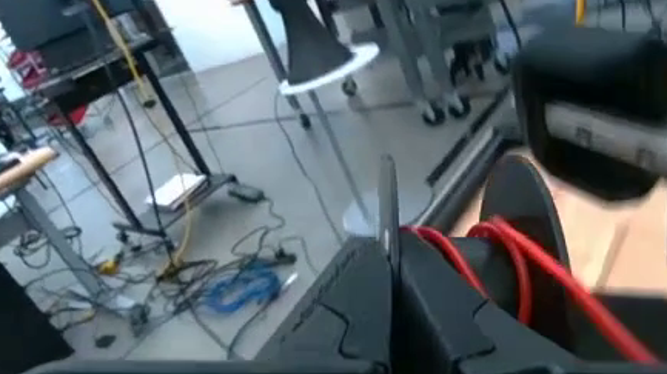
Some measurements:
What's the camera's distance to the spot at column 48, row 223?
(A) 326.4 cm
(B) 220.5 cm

B

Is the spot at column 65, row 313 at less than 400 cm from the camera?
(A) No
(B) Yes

B

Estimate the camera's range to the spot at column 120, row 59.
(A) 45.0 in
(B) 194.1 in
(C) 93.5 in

C

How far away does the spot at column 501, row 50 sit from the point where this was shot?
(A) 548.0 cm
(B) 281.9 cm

B

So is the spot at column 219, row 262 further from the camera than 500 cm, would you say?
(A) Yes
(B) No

B

